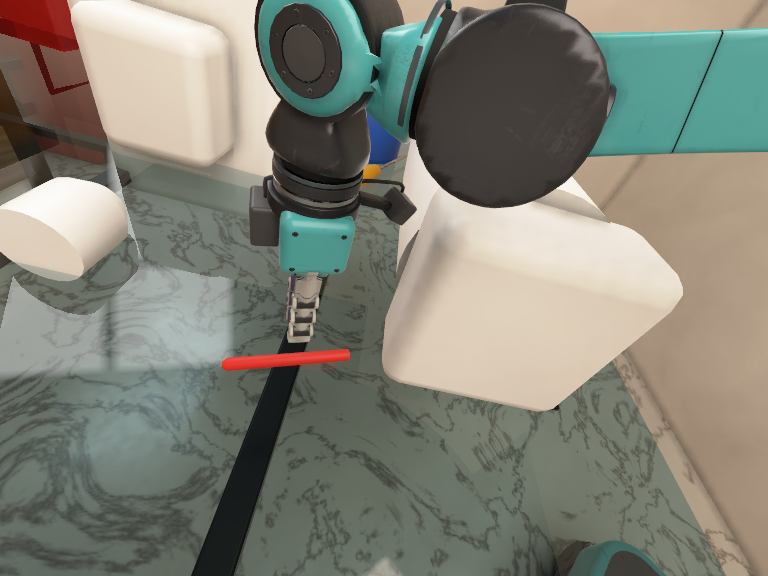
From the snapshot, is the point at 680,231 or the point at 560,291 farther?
the point at 680,231

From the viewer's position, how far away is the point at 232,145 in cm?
71.1

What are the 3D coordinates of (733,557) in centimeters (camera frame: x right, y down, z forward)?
(121.8, 93.9, 116.4)

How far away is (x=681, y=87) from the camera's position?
0.529 feet

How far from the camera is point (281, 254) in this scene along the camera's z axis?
0.24m

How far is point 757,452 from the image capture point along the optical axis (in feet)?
3.96

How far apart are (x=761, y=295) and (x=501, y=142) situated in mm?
1835

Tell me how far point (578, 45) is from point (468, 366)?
0.34 metres

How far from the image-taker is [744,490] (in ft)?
4.00

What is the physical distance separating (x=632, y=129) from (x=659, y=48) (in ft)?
0.11

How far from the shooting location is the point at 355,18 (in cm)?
15.0

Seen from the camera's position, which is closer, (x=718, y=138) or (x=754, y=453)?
(x=718, y=138)

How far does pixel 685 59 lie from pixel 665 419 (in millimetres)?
1957

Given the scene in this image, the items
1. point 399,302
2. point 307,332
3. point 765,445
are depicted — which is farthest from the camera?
point 765,445

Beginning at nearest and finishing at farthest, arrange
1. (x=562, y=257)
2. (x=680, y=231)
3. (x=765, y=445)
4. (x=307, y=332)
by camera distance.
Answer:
(x=562, y=257)
(x=307, y=332)
(x=765, y=445)
(x=680, y=231)

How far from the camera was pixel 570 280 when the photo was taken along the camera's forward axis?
1.012 ft

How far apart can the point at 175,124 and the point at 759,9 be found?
2.57 metres

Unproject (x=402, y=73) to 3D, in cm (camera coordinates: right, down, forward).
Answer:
(0.9, -10.0, 15.5)

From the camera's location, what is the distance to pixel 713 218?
1555 mm

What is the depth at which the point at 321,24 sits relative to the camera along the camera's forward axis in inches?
5.92

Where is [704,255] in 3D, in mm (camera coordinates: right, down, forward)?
(1493, -151, 1555)

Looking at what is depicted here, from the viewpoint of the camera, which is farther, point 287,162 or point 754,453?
point 754,453

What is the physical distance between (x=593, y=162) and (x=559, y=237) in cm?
226.1
